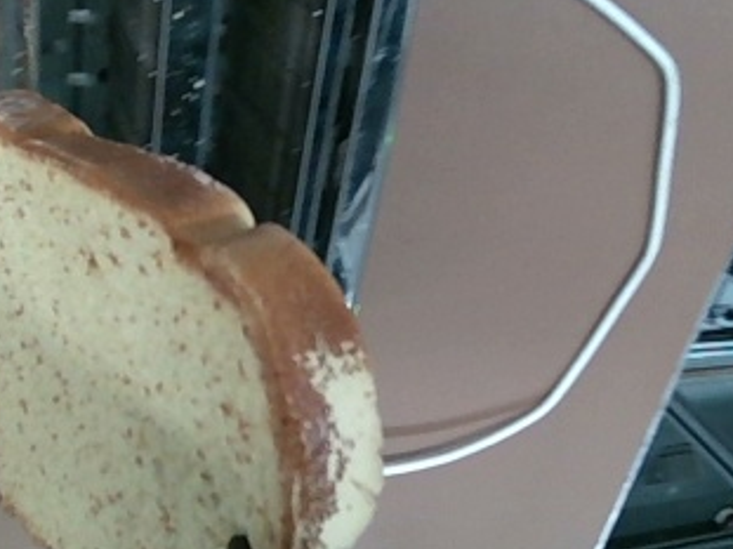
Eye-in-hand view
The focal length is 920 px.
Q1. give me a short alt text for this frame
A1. Bread slice beside metal slots and a bent white rod

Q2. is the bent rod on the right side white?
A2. yes, it's white

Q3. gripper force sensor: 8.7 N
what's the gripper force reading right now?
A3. The gripper force sensor reads 8.7 N.

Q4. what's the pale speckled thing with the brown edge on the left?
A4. a slice of bread

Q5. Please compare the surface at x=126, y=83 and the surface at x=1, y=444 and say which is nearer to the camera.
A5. the surface at x=1, y=444

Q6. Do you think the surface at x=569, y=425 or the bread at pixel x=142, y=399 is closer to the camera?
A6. the bread at pixel x=142, y=399

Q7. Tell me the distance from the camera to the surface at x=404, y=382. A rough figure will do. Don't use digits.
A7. twenty-five inches

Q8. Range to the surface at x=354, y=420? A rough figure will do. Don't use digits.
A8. five inches

